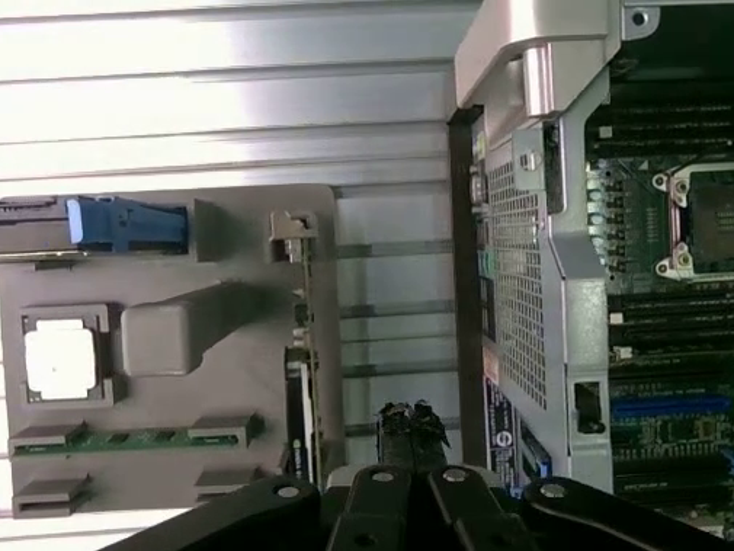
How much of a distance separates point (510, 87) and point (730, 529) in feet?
1.055

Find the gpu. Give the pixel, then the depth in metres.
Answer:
(303, 385), 0.301 metres

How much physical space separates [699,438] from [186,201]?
1.167ft

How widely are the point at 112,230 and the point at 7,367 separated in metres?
0.206

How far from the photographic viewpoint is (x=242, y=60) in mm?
370

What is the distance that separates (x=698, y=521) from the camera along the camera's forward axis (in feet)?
1.184

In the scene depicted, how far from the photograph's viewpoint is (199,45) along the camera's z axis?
1.214 ft

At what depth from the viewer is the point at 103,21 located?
0.370 m

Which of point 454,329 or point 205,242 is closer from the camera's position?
point 205,242

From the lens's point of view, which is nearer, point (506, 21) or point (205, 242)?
point (506, 21)

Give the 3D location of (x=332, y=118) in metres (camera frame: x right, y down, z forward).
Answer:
(-0.023, -0.103, 0.372)

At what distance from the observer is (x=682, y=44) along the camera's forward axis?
0.264 m

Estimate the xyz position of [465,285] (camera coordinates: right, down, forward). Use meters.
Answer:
(0.063, 0.006, 0.362)

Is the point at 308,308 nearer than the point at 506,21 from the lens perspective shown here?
No

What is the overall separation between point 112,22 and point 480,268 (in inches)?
11.27

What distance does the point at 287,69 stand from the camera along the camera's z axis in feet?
1.216

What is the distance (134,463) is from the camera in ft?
1.242

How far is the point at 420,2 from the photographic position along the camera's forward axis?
367 mm
